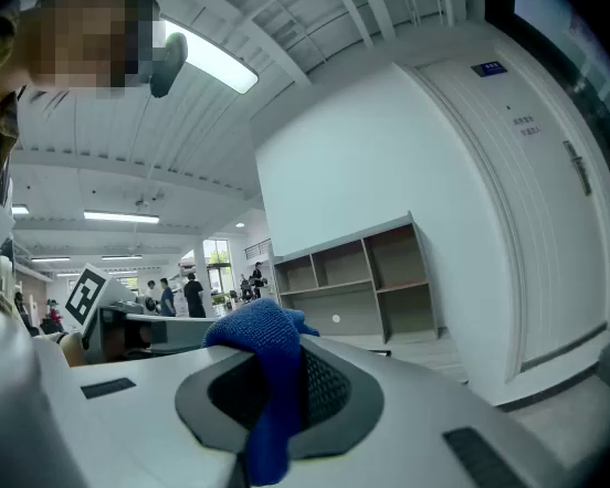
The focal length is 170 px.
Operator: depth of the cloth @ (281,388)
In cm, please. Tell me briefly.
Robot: The cloth @ (281,388) has a depth from the camera of 7.7 centimetres.
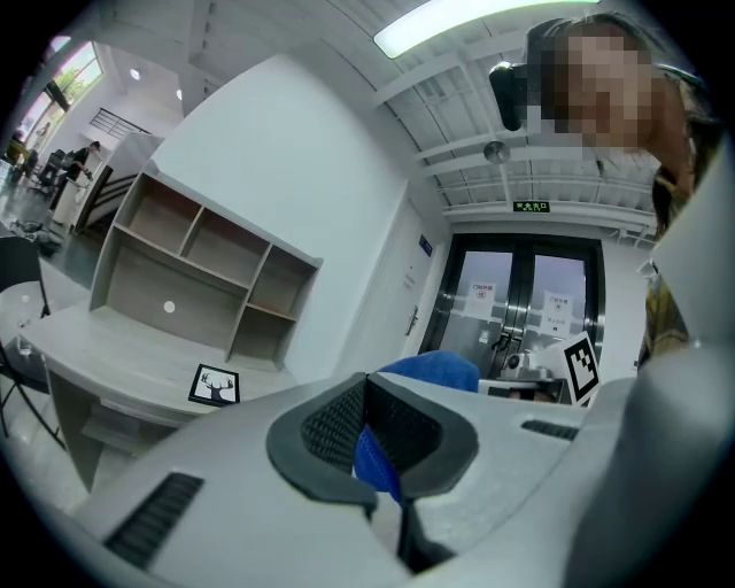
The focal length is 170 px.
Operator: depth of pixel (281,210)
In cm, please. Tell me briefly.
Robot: Pixel (281,210) has a depth from the camera of 79.1 centimetres.
